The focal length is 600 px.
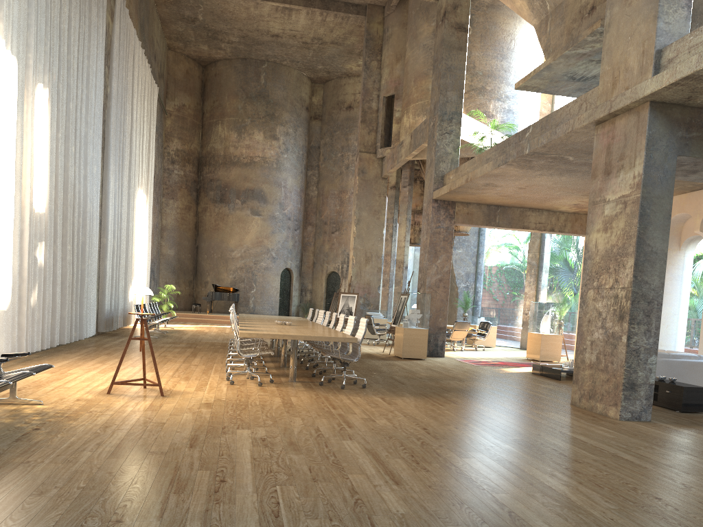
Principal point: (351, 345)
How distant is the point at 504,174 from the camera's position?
37.8ft

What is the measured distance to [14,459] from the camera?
14.0 ft

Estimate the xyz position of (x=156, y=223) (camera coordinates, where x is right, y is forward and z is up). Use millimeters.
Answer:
(-8048, 24861, 5017)

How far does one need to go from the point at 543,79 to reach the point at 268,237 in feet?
54.4

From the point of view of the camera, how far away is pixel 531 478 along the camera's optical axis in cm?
460

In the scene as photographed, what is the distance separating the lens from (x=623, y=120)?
766 cm

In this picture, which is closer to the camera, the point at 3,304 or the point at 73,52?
the point at 3,304

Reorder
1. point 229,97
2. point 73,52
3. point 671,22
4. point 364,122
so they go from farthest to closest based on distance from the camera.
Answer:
point 229,97 → point 364,122 → point 73,52 → point 671,22

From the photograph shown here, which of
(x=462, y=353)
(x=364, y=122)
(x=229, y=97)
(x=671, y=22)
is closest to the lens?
(x=671, y=22)

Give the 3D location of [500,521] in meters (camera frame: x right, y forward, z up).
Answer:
(0.90, 3.62, -1.06)

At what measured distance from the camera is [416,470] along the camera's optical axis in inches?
182

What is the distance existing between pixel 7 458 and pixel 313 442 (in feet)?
7.73

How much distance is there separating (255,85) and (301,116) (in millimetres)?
2530

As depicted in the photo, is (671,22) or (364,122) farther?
(364,122)

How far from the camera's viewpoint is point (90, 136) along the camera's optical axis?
13088mm

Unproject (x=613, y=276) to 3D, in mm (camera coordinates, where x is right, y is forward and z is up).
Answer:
(3342, 7699, 870)

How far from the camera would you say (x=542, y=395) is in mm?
9253

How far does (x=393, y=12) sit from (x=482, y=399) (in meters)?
17.1

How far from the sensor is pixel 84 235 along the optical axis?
12.8 meters

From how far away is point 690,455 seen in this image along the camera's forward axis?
5721 millimetres

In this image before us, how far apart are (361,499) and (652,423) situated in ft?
16.7

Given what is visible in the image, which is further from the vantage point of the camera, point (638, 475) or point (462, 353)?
point (462, 353)

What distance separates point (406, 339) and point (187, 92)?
62.6 feet
